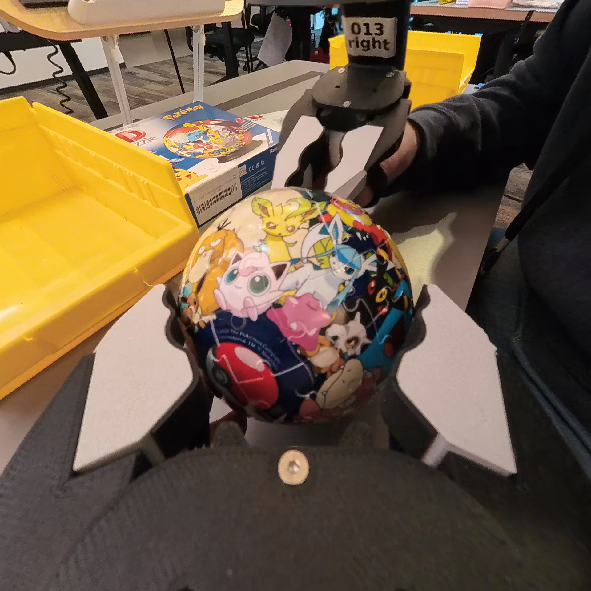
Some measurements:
the colourful puzzle ball at x=294, y=307 camera distance: 9 cm.
the yellow bin at x=80, y=239 distance from viewpoint: 29 cm.
the surface at x=217, y=394 or the grey table at x=432, y=249 nearer camera: The surface at x=217, y=394.
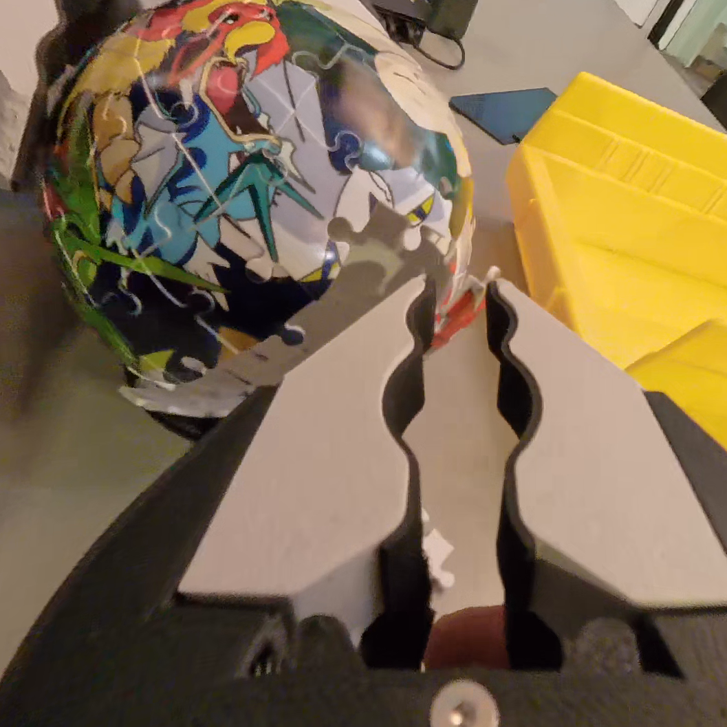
the ball at x=252, y=191 camera distance: 13 cm.
the surface at x=479, y=621 distance from viewpoint: 18 cm.
the surface at x=168, y=607 or the surface at x=426, y=78 nearer camera: The surface at x=168, y=607.
